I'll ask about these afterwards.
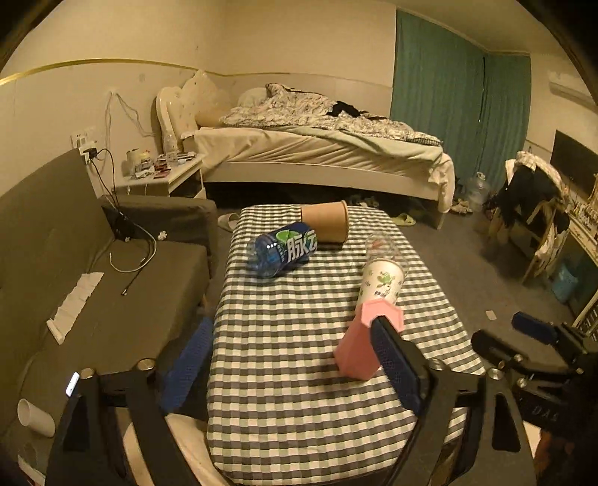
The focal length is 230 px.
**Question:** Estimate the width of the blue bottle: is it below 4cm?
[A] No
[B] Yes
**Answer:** A

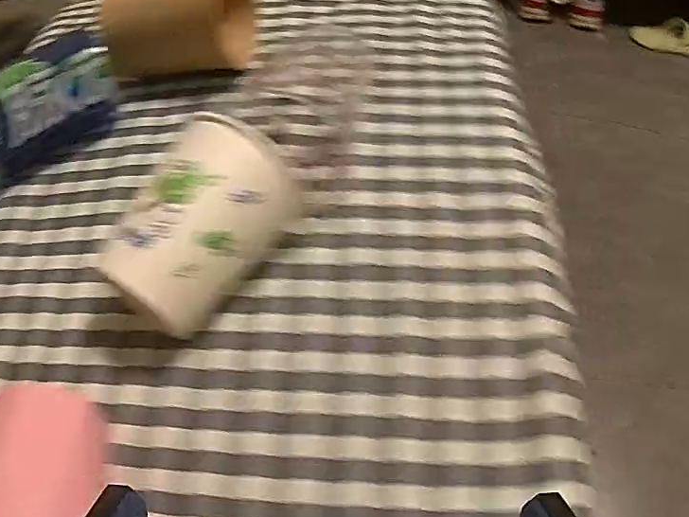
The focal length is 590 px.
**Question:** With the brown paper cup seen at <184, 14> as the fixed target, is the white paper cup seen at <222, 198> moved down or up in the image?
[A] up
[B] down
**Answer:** A

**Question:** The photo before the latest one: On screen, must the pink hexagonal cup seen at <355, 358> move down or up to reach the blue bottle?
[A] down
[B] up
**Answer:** B

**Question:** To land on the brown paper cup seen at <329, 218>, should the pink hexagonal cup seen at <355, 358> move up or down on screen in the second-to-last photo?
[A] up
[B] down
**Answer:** A

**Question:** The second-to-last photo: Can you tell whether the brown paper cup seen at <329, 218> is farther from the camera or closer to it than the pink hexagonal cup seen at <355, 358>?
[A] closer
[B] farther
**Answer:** B

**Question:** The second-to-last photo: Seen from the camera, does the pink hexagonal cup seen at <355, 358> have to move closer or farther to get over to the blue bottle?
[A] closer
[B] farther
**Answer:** B

